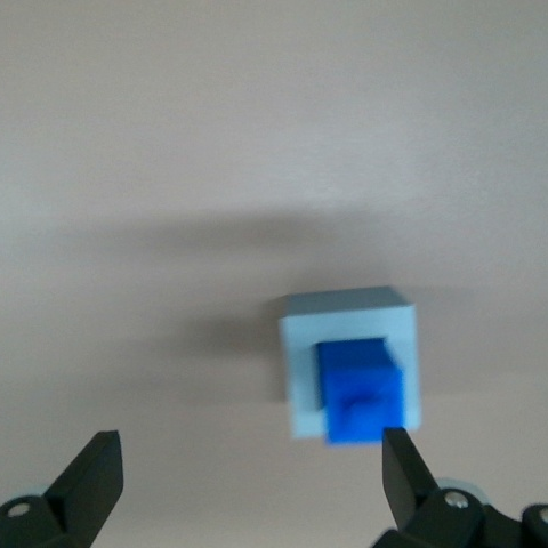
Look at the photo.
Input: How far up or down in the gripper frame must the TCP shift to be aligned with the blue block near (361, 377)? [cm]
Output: Go 2.1 cm down.
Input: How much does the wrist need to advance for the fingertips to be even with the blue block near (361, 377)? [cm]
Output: Approx. 10.4 cm.
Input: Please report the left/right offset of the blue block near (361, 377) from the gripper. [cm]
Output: Close to 5.5 cm right.
